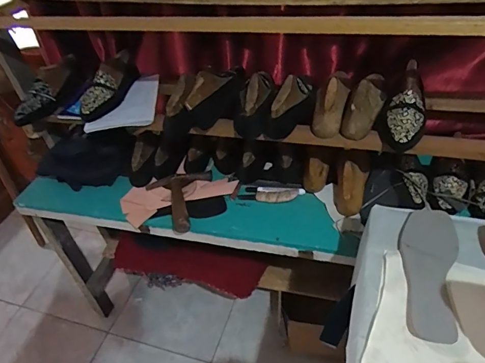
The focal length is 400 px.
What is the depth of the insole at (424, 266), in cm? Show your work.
Endpoints: (428, 207), (428, 340)
Physical size ≈ 21.0 cm
Size in pixels = 340 - 207 = 133 px
Depth = focal length × physical size / size in pixels = 400 × 21.0 / 133 = 63.2 cm
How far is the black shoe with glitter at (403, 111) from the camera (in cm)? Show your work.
Endpoints: (417, 62), (381, 141)
Physical size ≈ 17.9 cm
Size in pixels = √((417 - 381)² + (141 - 62)²) = 87 px
Depth = focal length × physical size / size in pixels = 400 × 17.9 / 87 = 82.3 cm
